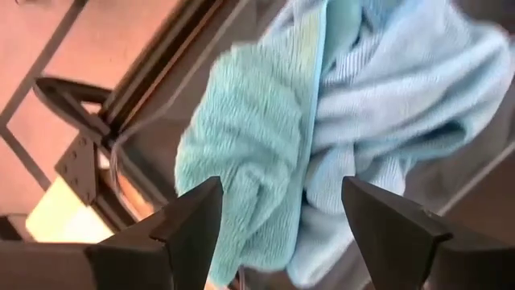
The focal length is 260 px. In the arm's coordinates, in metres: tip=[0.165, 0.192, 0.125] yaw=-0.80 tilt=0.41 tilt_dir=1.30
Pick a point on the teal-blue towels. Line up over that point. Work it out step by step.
Teal-blue towels: pixel (323, 128)
Going straight down, the gripper lands at: (297, 175)
Error right in the picture ≈ 0.017 m
Error up in the picture ≈ 0.031 m
Picture right, in the arm's axes = (cos(yaw), sin(yaw)) = (cos(-0.80), sin(-0.80)) = (0.697, -0.717)
Picture up, in the arm's axes = (-sin(yaw), cos(yaw)) = (0.717, 0.697)
Move = error right × picture right + error up × picture up = 0.017 × (0.697, -0.717) + 0.031 × (0.717, 0.697) = (0.034, 0.009) m
New position = tip + move = (0.165, 0.192) + (0.034, 0.009) = (0.199, 0.201) m
Distance to move = √(0.034² + 0.009²) = 0.035 m
Lined up already (within 0.02 m)? 0.035 ≥ 0.02, so no
